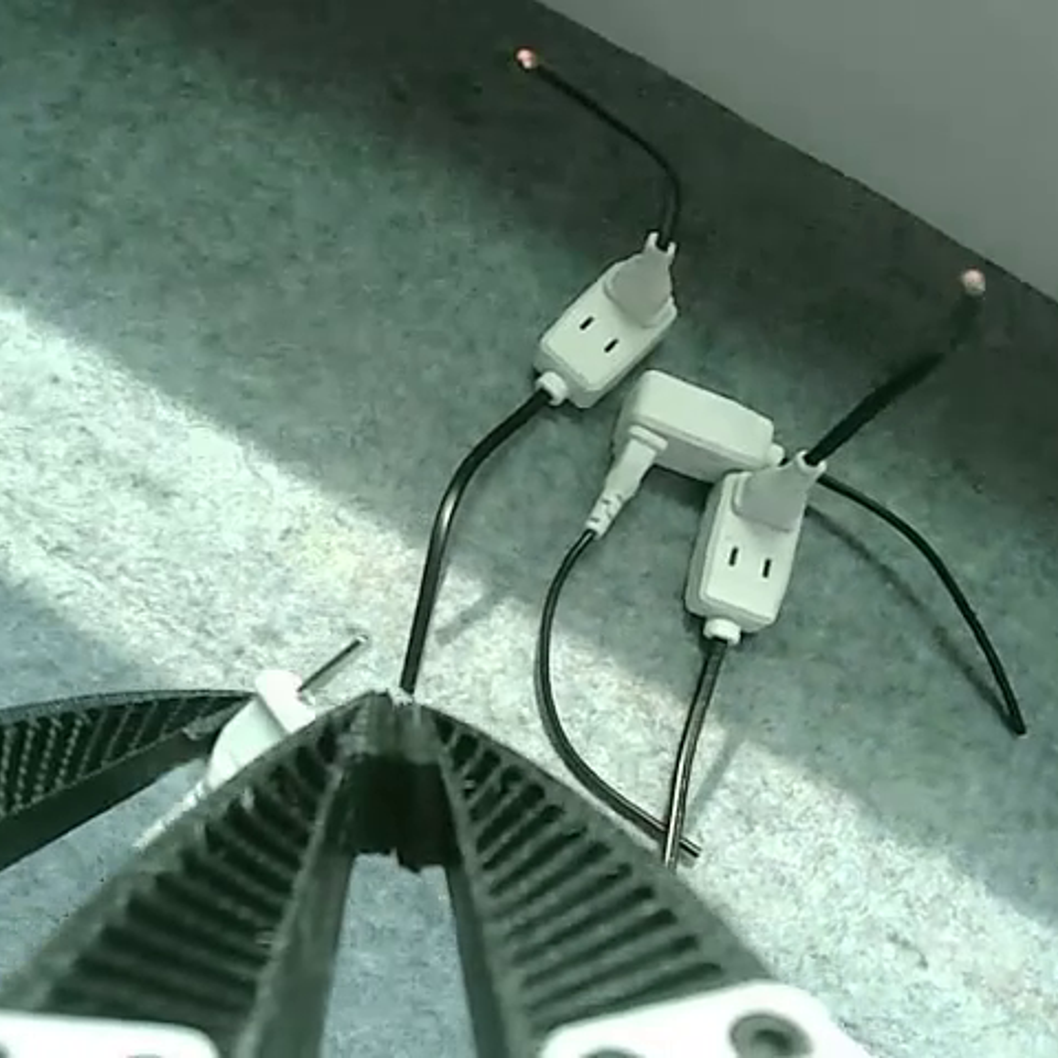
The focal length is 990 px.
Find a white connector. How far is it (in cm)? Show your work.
Position in the image: (748, 541)
Edge pixels: (719, 636), (771, 467)
Span in the image = sqrt((771 - 719)^2 + (636 - 467)^2) = 177 px
Actual span ≈ 5.8 cm
Distance = focal length * actual span / span in the image = 990 * 5.8 / 177 = 32.4 cm
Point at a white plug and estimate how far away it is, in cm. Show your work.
Position in the image: (620, 318)
Edge pixels: (562, 378), (669, 270)
Span in the image = sqrt((669 - 562)^2 + (378 - 270)^2) = 152 px
Actual span ≈ 5.0 cm
Distance = focal length * actual span / span in the image = 990 * 5.0 / 152 = 32.6 cm
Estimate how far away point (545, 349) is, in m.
0.35
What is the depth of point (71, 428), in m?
0.33
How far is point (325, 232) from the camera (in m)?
0.36
